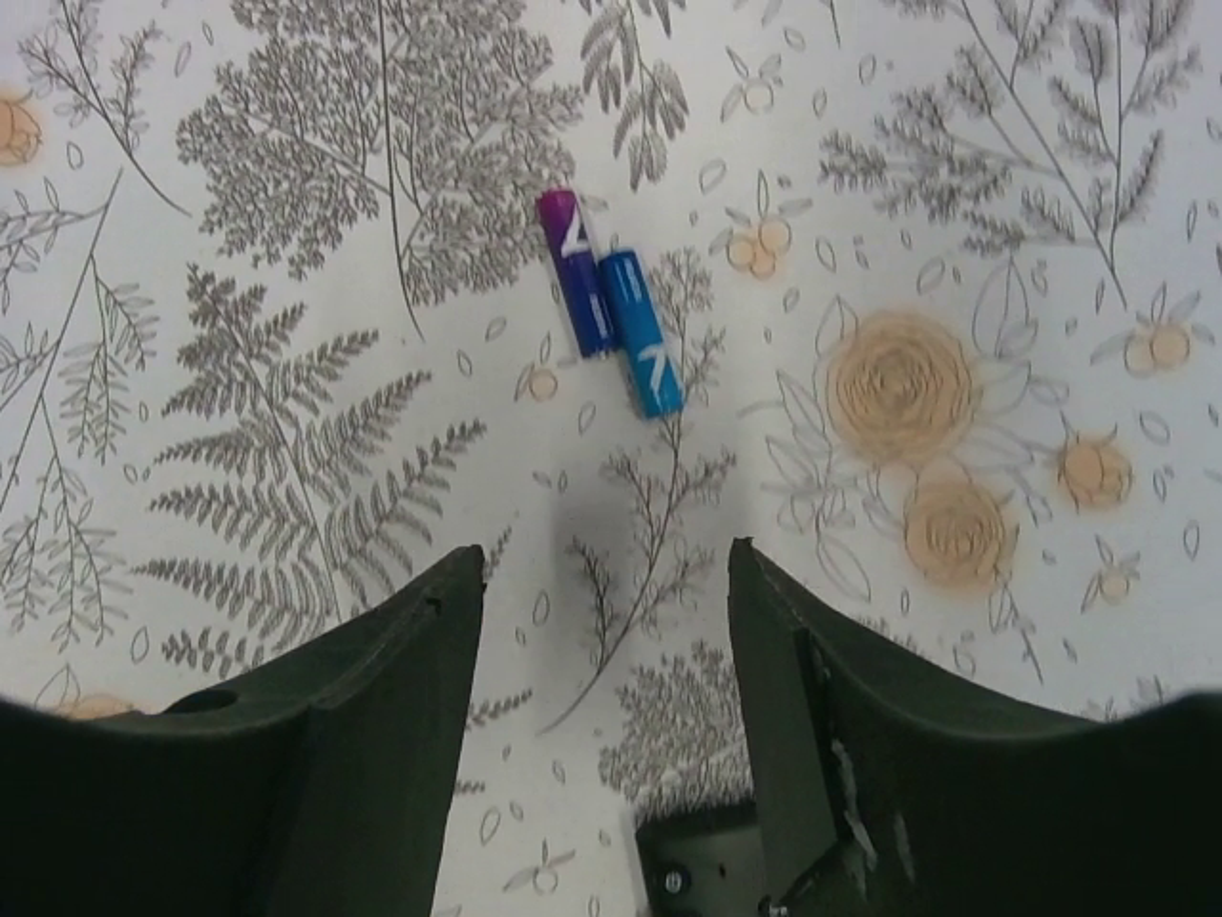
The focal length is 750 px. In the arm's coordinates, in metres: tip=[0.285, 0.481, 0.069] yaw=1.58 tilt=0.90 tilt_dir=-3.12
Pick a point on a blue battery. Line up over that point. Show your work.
Blue battery: at (625, 287)
Spot straight below the gripper: (609, 545)
Error right in the picture ≈ 0.004 m
Error up in the picture ≈ 0.064 m
Picture right, in the arm's axes = (cos(yaw), sin(yaw)) = (cos(1.58), sin(1.58)) = (-0.009, 1.000)
Picture up, in the arm's axes = (-sin(yaw), cos(yaw)) = (-1.000, -0.009)
Move = error right × picture right + error up × picture up = 0.004 × (-0.009, 1.000) + 0.064 × (-1.000, -0.009) = (-0.064, 0.003) m
New position = tip + move = (0.285, 0.481) + (-0.064, 0.003) = (0.221, 0.484) m
Distance to move = √((-0.064)² + 0.003²) = 0.064 m
Lined up already (within 0.02 m)? 0.064 ≥ 0.02, so no
